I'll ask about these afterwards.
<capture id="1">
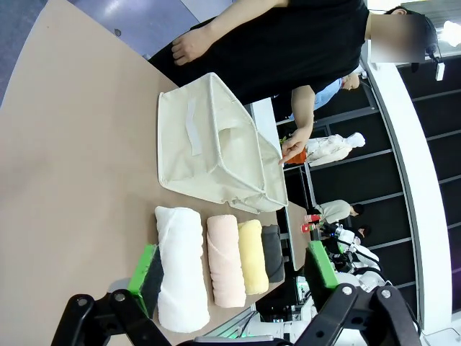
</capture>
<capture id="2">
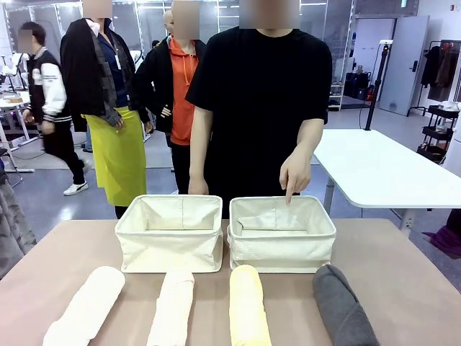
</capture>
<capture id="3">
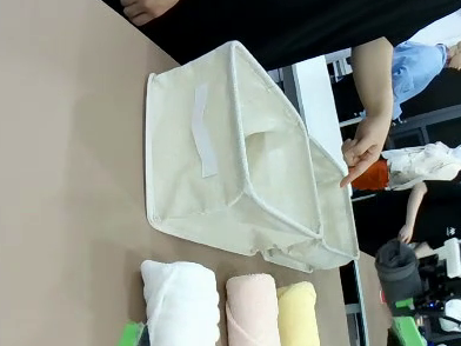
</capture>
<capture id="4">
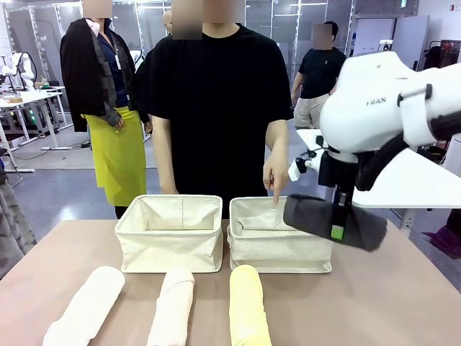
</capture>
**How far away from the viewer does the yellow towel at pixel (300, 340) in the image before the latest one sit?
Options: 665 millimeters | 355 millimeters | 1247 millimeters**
665 millimeters

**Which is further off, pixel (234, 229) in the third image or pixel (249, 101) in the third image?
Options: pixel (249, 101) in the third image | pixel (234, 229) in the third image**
pixel (249, 101) in the third image

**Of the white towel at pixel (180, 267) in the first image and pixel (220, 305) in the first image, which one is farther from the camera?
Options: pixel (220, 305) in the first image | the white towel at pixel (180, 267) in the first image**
pixel (220, 305) in the first image

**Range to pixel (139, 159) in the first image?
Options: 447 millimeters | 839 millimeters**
447 millimeters

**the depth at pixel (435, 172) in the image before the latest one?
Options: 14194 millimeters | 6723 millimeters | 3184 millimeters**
3184 millimeters

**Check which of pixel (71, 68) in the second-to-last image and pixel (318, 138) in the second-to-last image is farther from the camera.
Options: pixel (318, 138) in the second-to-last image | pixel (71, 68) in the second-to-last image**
pixel (318, 138) in the second-to-last image

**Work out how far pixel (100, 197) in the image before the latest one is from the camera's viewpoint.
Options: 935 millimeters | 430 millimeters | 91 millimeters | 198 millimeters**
430 millimeters

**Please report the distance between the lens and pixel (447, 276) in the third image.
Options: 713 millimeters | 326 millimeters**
713 millimeters

